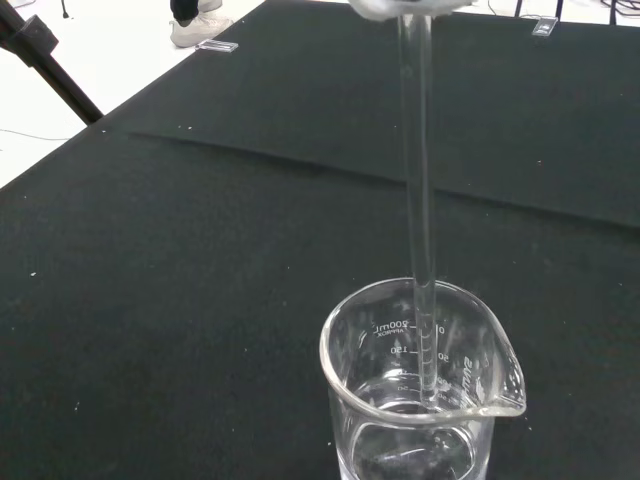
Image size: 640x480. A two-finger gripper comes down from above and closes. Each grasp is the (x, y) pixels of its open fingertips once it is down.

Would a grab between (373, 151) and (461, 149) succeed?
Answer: Yes

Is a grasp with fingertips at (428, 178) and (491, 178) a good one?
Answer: No

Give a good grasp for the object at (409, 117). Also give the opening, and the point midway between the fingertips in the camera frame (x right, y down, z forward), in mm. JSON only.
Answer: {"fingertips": [[390, 156], [445, 153]], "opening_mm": 43, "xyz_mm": [74, -67, 478]}

